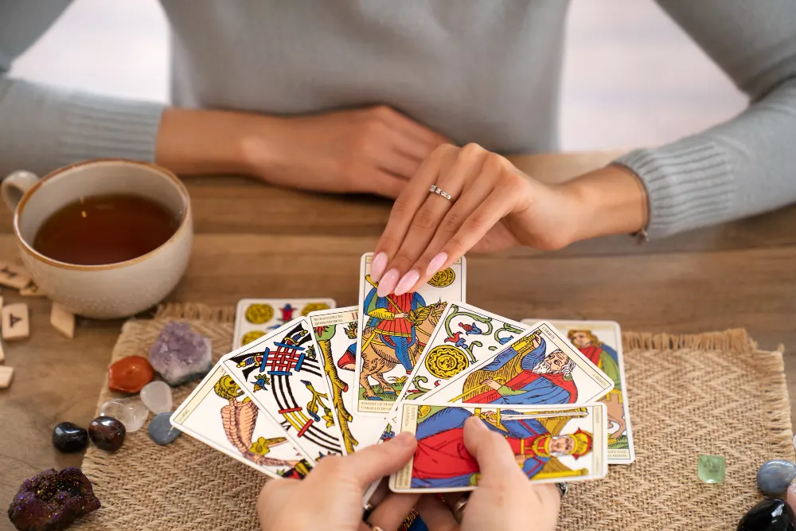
Input: depth of the fan of tarot cards
Give it in centimeters. No need to be exact. Return JSON.
Output: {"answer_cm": 62}
Input: depth of the sweater cuff at [683, 185]
Give it in centimeters. No need to be exact. Return JSON.
Output: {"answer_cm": 74}
Input: depth of the purple amethyst crystal at [181, 353]
Give it in centimeters. No need to be exact. Return JSON.
Output: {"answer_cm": 66}
Input: depth of the knight on horseback card at [397, 333]
Give it in centimeters. No need to be exact. Return JSON.
Output: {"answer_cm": 64}
